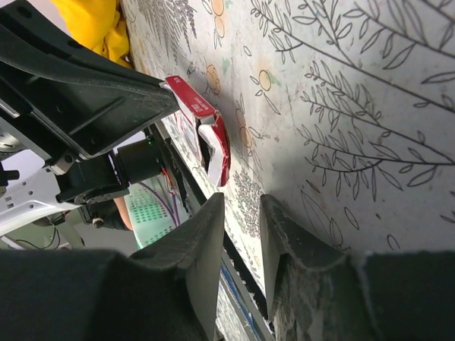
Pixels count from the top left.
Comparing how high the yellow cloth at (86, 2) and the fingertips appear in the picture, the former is higher.
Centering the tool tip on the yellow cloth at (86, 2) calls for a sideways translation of 6.8 inches left.
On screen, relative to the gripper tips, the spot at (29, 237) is lower.
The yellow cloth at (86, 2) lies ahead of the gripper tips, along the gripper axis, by 10.2 inches.
